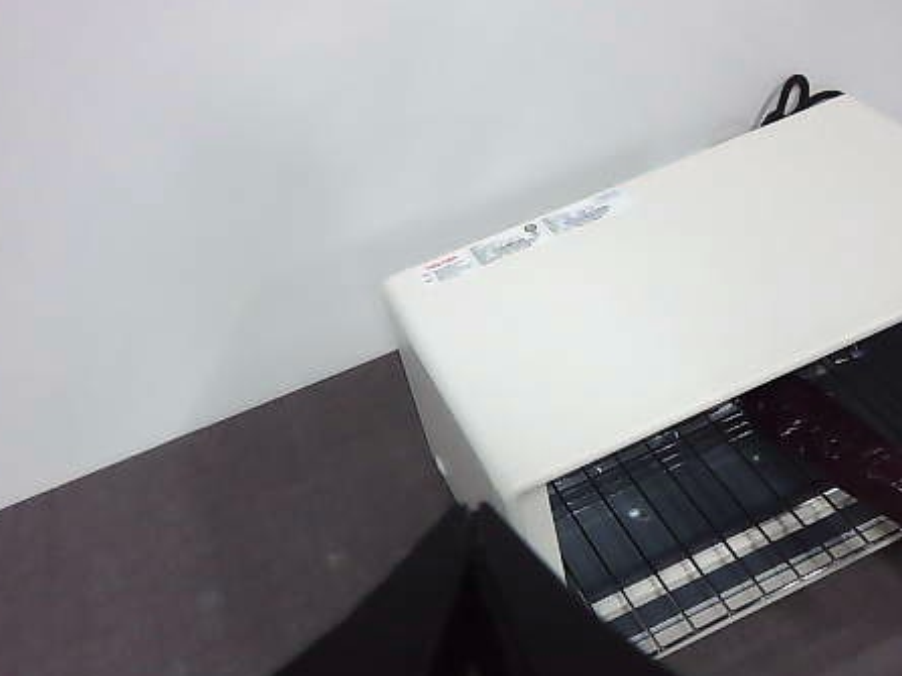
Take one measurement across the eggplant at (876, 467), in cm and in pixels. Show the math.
Physical size ≈ 3.7 cm
Edges: (854, 498), (892, 446)
Size in pixels = √((892 - 854)² + (498 - 446)²) = 64 px
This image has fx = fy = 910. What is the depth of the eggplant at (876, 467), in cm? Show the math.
Depth = focal length · physical size / size in pixels = 910 · 3.7 / 64 = 52.6 cm
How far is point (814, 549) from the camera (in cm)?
59.0
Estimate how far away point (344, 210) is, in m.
0.763
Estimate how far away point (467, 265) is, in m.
0.589
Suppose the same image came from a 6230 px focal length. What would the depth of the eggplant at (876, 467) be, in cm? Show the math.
Depth = focal length · physical size / size in pixels = 6230 · 3.7 / 64 = 360.2 cm
